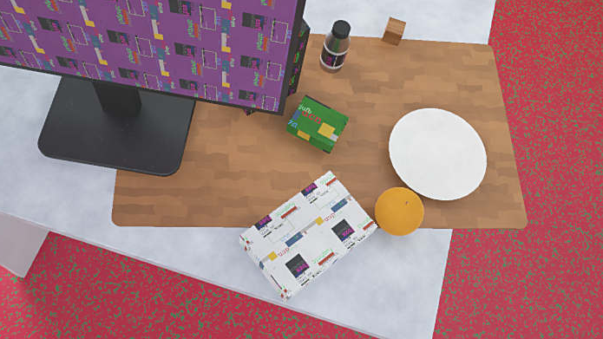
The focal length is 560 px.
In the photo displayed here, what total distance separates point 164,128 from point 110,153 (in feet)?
0.30

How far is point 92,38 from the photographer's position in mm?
700

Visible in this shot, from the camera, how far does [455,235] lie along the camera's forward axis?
166.5cm

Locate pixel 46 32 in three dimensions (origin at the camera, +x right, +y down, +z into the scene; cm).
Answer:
(-31.9, -17.2, 70.1)

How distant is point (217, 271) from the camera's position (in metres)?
0.84

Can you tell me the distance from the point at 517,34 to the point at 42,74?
5.457ft

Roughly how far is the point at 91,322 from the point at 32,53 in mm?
901

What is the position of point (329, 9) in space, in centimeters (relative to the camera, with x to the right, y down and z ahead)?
(5.3, -30.6, 105.8)

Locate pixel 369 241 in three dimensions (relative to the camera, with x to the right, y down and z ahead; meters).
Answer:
(0.108, 0.115, 0.885)

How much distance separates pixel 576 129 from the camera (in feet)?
6.15

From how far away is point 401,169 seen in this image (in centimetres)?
92.4

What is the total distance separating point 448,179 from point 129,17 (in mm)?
570

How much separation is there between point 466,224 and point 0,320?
118.1 centimetres

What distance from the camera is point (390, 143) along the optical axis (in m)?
0.94

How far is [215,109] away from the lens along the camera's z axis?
36.98 inches

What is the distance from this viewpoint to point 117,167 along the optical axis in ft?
2.85

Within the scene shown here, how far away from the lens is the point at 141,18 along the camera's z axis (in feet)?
2.13
